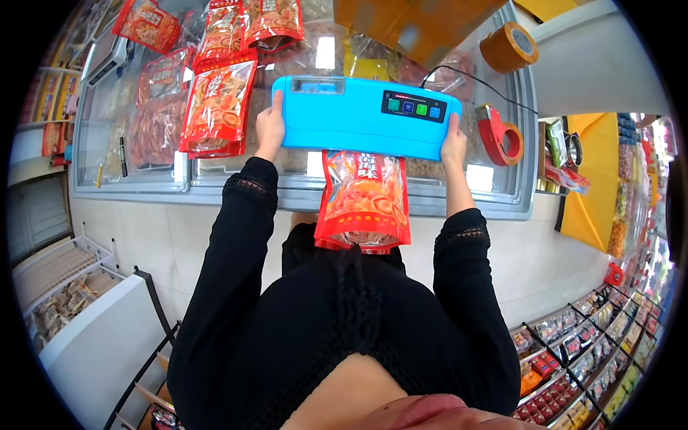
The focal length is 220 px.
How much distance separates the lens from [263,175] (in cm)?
35.0

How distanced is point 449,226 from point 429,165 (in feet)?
1.030

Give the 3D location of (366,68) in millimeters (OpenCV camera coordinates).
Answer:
(64, -454, 600)

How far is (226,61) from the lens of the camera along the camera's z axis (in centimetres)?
38.2

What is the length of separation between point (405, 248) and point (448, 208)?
1.781 m

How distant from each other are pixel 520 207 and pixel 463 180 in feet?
1.077

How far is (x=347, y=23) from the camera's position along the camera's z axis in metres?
0.387

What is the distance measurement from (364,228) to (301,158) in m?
0.355

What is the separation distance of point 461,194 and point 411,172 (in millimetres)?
286

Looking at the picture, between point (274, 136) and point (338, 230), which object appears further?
point (274, 136)

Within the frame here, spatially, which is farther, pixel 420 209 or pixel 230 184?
pixel 420 209

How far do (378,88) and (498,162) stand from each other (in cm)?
37.1

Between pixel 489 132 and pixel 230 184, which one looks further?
pixel 489 132

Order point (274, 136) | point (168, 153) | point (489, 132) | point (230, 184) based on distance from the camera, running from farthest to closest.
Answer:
point (168, 153)
point (489, 132)
point (274, 136)
point (230, 184)

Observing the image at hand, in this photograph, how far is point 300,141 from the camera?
0.414 metres

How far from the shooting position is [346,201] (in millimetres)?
356

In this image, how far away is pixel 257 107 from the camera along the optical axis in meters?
0.554

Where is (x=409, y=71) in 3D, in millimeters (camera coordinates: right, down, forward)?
(192, -424, 556)

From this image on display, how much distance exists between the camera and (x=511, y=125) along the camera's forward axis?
42.0cm

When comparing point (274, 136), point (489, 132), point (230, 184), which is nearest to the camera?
point (230, 184)

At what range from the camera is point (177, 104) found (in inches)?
20.44

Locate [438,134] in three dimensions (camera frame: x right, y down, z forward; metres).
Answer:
(0.186, -0.154, 0.399)

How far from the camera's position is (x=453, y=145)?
1.261ft
